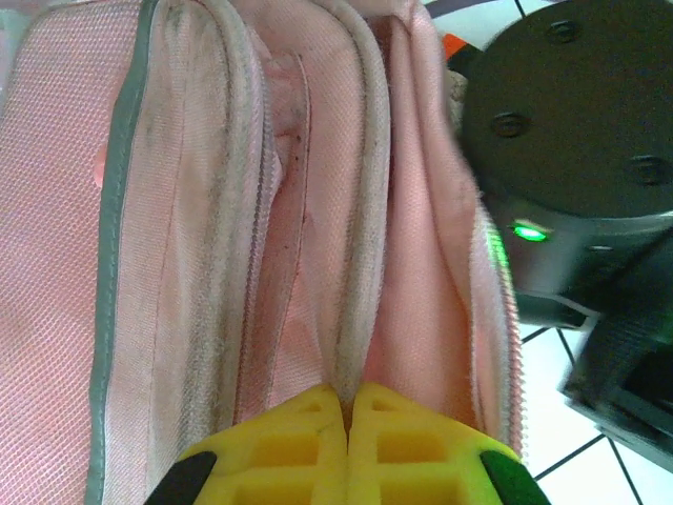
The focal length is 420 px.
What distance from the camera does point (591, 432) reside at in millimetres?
338

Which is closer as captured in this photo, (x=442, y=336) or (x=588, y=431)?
(x=442, y=336)

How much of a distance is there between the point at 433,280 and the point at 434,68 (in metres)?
0.05

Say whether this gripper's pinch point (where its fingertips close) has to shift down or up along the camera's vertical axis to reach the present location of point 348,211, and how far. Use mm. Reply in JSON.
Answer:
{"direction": "up", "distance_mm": 44}

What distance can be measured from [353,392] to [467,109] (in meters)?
0.07

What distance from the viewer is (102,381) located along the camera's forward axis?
0.420 ft

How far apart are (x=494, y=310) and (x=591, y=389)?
7.4 cm

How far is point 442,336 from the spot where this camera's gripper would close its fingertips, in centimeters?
2.9

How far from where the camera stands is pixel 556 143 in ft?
0.27

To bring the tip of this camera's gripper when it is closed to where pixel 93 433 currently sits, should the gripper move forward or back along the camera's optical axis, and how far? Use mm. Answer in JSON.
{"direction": "forward", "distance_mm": 33}

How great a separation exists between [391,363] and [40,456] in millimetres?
111

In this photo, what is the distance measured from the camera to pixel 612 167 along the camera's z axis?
0.08 m

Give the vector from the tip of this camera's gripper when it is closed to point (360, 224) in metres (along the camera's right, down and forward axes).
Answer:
(0.004, -0.041, 0.001)

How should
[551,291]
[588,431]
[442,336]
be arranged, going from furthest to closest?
[588,431]
[551,291]
[442,336]

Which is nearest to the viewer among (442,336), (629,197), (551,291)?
(629,197)

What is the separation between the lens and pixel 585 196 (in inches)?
3.08

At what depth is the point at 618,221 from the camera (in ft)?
0.25

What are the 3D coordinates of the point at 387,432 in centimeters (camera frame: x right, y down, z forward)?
(0.9, 3.1, 7.1)

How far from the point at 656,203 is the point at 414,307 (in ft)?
0.17

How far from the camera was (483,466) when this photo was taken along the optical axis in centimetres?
6.0

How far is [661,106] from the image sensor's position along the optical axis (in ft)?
0.26

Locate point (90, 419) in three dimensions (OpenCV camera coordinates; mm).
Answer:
(-75, 51, 127)

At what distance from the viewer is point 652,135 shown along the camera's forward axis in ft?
0.26

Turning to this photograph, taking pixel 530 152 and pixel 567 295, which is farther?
pixel 567 295

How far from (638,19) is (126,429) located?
16.7 centimetres

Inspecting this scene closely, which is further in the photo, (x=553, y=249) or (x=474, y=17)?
(x=474, y=17)

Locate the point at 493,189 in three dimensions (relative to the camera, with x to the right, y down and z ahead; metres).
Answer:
(0.033, -0.014, 0.086)
